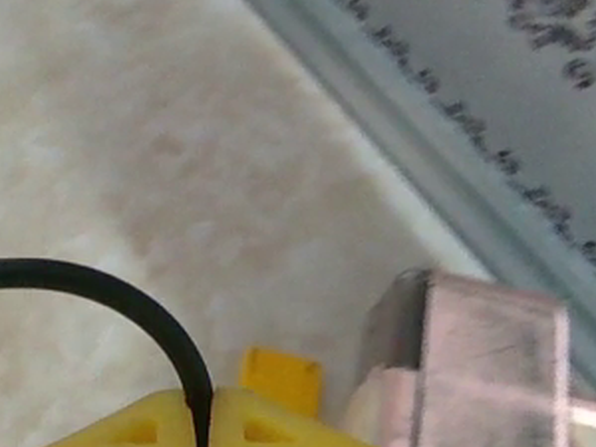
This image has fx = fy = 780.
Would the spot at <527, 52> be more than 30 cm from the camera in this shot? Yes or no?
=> Yes
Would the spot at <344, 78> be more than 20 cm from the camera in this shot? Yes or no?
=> Yes
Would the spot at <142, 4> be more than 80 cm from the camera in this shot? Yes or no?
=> No
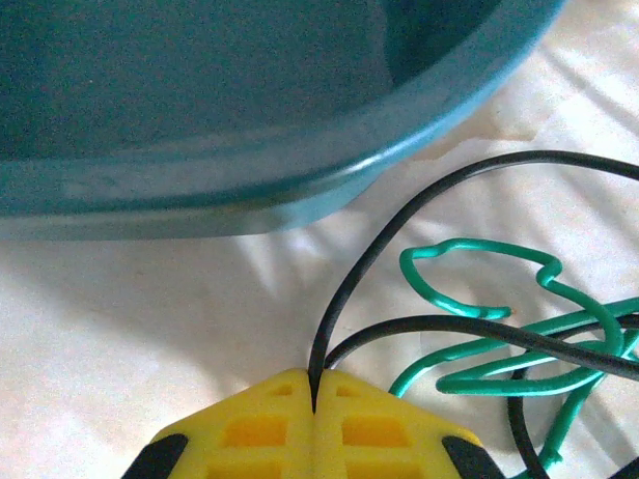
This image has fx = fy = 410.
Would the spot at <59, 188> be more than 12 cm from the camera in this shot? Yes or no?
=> No
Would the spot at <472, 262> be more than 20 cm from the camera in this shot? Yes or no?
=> No
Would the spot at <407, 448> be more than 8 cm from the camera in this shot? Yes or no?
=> No
